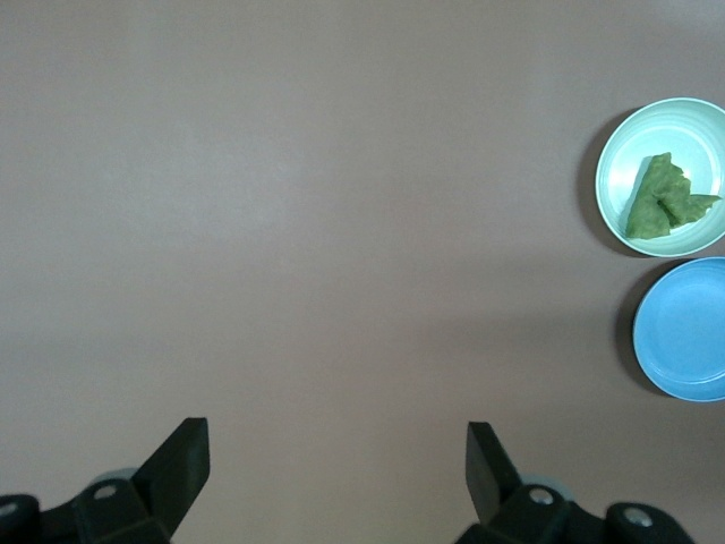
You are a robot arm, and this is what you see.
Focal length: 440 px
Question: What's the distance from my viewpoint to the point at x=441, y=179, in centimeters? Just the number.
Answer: 58.1

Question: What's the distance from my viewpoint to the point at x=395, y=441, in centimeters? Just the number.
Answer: 62.8

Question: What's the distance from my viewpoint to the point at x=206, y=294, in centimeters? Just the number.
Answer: 60.4

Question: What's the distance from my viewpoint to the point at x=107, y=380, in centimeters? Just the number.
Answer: 62.2

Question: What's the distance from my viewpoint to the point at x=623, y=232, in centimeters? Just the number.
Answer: 58.0

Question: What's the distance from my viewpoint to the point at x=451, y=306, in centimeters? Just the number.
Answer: 60.3

